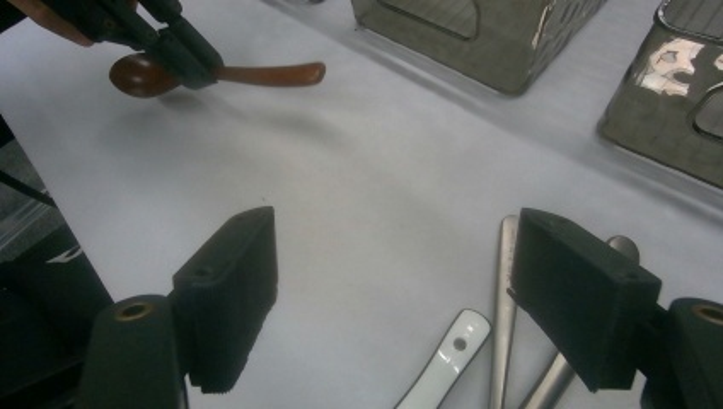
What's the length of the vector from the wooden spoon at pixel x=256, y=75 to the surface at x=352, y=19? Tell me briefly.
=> roughly 11.0 centimeters
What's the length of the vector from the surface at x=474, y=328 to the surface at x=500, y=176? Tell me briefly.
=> roughly 8.9 centimeters
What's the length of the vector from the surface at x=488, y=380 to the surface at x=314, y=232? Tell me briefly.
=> roughly 12.2 centimeters
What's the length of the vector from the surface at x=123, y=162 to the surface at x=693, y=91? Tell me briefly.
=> roughly 34.9 centimeters
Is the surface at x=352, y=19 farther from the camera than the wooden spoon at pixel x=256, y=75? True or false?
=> true
